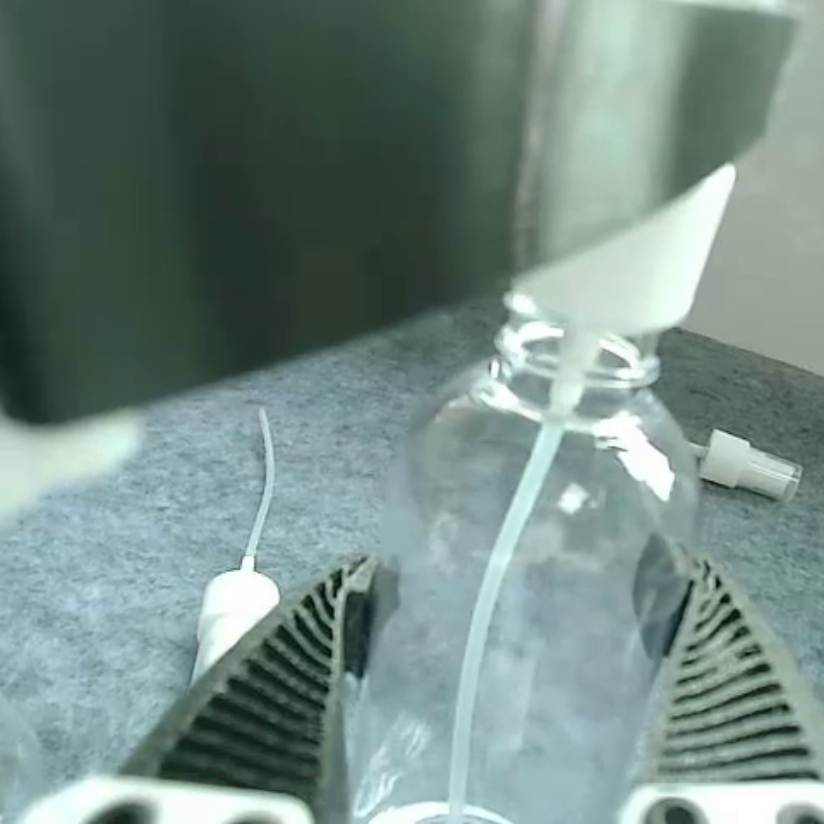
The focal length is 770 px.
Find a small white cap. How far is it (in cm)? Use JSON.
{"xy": [733, 464], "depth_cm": 33.8}
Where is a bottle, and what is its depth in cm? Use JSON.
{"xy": [543, 510], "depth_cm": 9.8}
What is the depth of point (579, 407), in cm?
9.7
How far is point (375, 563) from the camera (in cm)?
11.7
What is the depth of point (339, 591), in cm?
11.1
